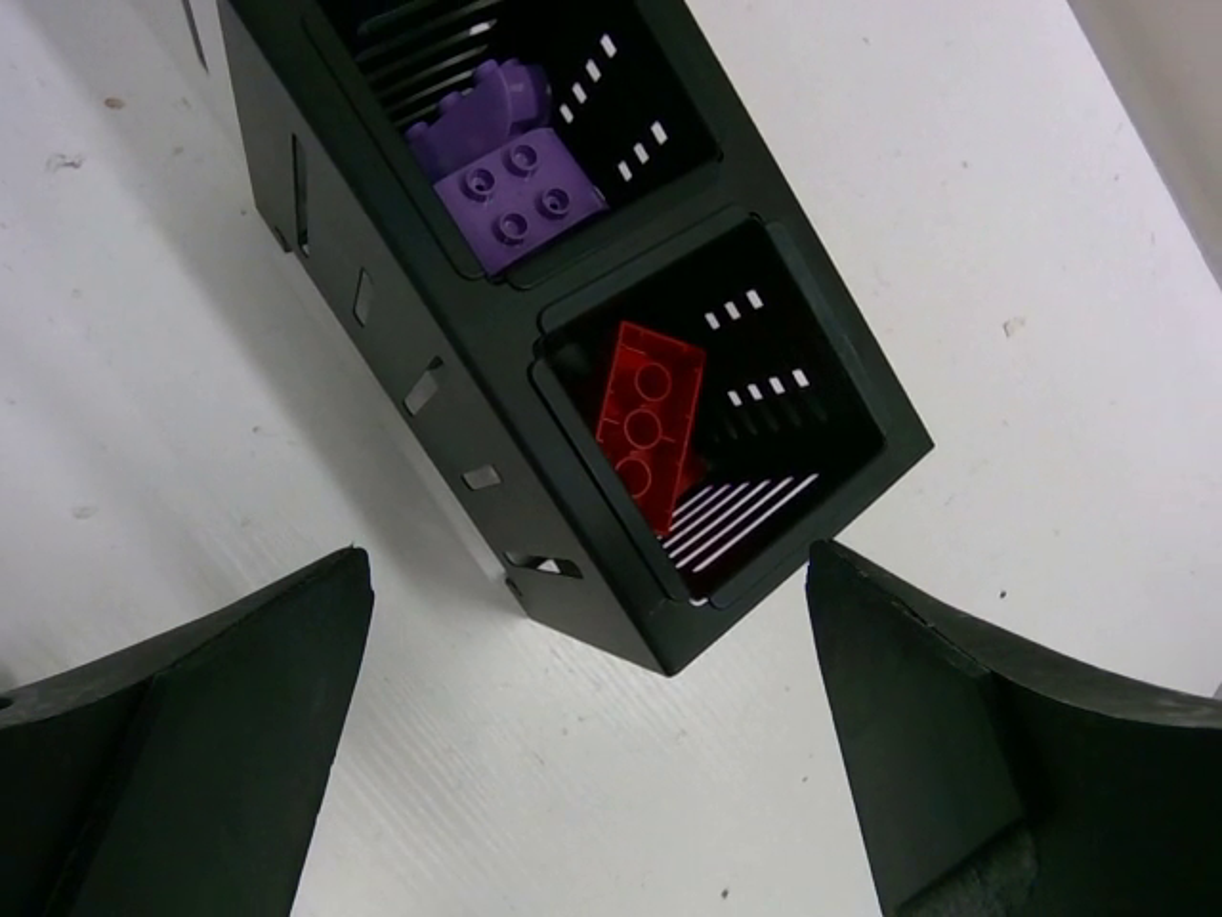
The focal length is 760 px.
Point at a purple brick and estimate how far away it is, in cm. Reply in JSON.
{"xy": [524, 191], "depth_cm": 22.5}
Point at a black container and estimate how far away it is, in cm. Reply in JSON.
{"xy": [766, 295], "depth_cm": 21.8}
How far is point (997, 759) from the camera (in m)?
0.075
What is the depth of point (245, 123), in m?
0.211
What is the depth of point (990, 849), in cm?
7.7
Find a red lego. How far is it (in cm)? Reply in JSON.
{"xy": [646, 419], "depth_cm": 24.7}
